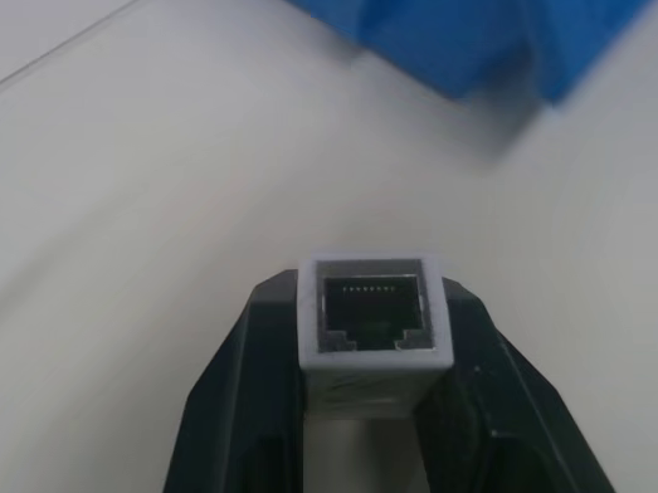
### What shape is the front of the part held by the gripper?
Roughly square

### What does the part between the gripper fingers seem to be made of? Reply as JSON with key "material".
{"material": "plastic"}

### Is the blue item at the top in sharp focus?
No, it's blurry

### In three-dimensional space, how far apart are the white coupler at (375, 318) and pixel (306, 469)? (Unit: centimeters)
3.7

